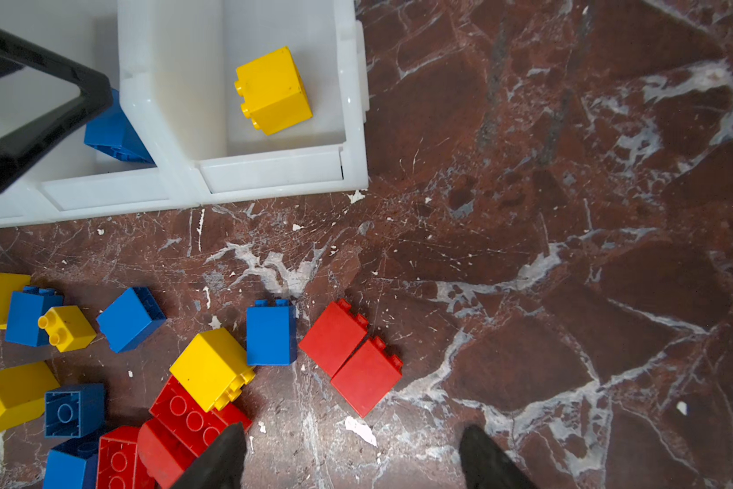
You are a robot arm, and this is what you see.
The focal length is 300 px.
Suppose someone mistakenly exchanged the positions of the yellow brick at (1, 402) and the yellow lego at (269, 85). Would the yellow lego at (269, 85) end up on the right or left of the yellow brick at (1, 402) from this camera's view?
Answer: left
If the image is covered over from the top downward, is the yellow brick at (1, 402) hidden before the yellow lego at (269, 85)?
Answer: no
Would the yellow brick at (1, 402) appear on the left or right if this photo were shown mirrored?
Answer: right
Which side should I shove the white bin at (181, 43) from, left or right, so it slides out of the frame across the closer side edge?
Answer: right
